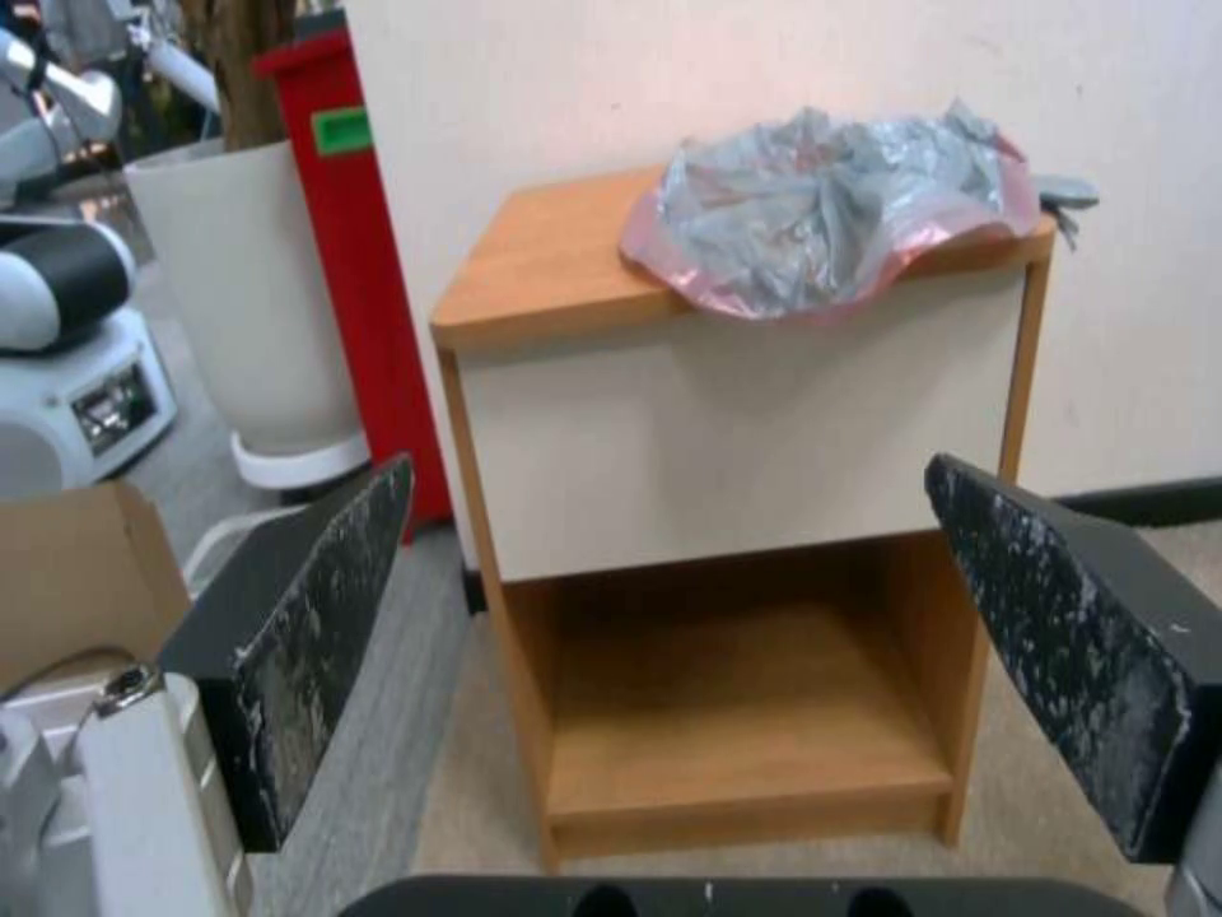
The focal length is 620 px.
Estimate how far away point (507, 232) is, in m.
0.546
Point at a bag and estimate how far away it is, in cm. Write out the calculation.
Position in the image: (829, 205)
Endpoints: (641, 265), (1013, 147)
Span in pixels = √((1013 - 641)² + (265 - 147)²) = 390 px
Actual span ≈ 25.7 cm
Distance from the camera = focal length · actual span / span in pixels = 620 · 25.7 / 390 = 40.9 cm
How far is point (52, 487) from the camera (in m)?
1.308
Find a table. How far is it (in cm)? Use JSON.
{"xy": [560, 255], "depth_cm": 46.5}
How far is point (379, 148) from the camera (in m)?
0.690
